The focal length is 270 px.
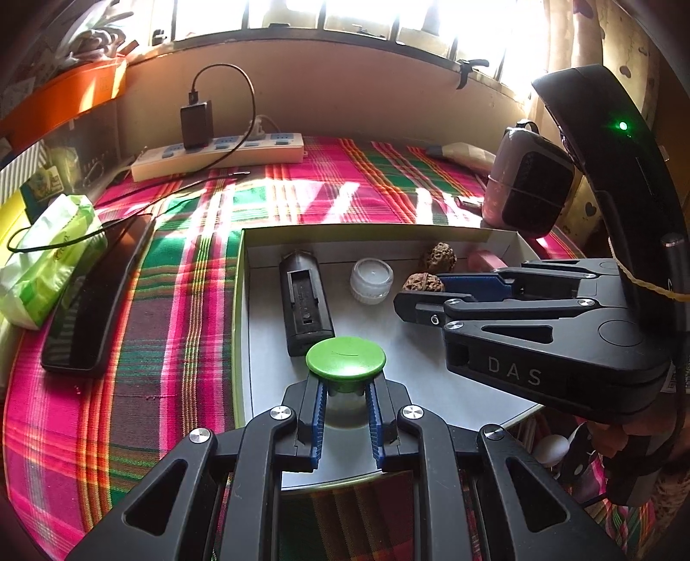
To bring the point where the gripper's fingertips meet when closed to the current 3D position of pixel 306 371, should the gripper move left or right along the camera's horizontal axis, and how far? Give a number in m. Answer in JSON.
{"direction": "left", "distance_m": 0.020}

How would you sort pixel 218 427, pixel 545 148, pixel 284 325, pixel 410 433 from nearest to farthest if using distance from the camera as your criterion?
pixel 410 433
pixel 218 427
pixel 284 325
pixel 545 148

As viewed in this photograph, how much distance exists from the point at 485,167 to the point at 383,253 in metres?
0.37

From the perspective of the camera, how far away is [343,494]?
0.10 meters

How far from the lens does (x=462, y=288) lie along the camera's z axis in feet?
0.51

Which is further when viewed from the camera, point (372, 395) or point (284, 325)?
point (284, 325)

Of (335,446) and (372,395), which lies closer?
(372,395)

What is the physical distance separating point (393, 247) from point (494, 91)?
1.884 ft

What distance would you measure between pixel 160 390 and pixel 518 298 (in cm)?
21.1

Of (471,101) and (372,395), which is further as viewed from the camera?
(471,101)

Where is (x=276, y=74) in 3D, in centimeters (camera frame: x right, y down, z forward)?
(-12.0, -38.7, 34.0)

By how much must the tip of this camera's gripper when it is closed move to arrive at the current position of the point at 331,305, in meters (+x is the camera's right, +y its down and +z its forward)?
(-0.008, -0.027, 0.038)

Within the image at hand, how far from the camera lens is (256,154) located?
0.973 feet

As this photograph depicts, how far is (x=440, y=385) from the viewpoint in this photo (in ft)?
0.46

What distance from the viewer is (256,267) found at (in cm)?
17.8

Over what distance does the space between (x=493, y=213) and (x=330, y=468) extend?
29.9 cm

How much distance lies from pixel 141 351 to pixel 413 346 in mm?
170

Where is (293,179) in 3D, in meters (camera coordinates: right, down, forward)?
(-0.059, -0.133, 0.286)

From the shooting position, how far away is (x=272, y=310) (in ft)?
0.52

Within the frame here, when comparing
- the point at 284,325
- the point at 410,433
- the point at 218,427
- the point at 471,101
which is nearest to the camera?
the point at 410,433

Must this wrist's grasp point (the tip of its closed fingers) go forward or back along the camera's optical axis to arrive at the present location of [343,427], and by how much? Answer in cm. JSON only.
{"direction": "back", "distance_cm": 2.8}

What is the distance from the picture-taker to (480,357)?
7.9 centimetres

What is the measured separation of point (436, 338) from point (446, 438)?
103mm

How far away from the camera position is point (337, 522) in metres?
0.09

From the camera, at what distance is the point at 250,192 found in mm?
254

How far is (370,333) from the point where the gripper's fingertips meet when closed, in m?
0.03

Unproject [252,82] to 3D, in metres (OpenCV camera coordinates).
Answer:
(-0.163, -0.374, 0.341)
